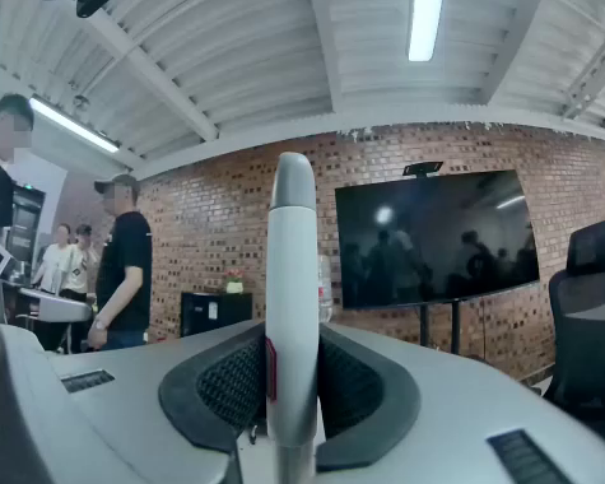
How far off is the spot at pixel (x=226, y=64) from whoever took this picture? Depth: 49.5 inches.
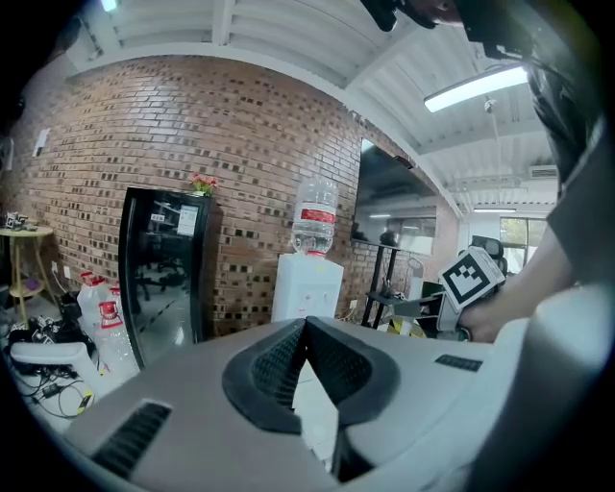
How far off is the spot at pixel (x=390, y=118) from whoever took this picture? Depth: 64.6 inches.
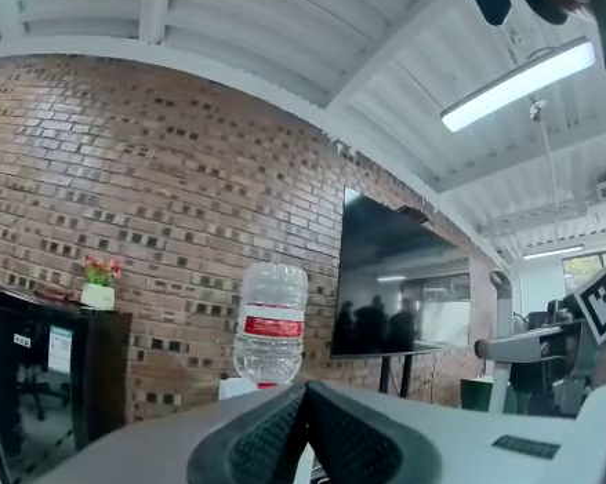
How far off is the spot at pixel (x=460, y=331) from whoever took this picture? Depth: 46.9 inches.
